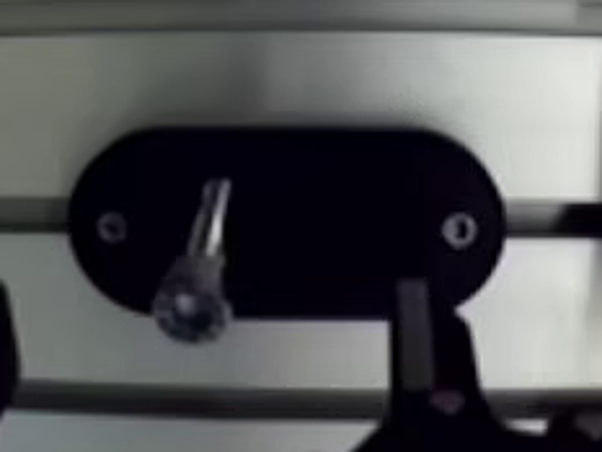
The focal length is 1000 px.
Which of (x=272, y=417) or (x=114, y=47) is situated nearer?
(x=114, y=47)

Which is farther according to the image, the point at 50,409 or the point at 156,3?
the point at 50,409

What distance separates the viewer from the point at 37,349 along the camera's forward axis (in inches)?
10.04

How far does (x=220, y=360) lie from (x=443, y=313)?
102 millimetres

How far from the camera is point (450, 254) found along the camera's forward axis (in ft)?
0.76

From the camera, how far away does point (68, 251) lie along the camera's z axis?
24.8 centimetres

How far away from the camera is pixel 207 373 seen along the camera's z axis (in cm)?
25.3

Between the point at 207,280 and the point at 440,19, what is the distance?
0.296 ft

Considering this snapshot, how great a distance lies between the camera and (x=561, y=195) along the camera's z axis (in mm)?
238

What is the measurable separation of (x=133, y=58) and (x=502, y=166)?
0.305 ft

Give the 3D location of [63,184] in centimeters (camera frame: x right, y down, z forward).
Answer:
(-5.9, -1.0, 24.3)

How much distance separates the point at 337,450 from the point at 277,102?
93mm

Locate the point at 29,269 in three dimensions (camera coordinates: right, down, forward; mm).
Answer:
(-70, 11, 250)

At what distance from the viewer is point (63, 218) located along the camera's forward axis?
0.824ft

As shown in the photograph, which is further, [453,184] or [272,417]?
[272,417]

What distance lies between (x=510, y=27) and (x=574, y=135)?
31mm

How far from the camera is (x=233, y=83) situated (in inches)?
9.24

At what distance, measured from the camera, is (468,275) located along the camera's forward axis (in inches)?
9.11

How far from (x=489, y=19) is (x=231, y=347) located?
0.10 metres

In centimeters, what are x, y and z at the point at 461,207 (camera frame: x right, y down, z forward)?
(3.7, -0.4, 22.8)

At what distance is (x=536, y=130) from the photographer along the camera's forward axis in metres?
0.23
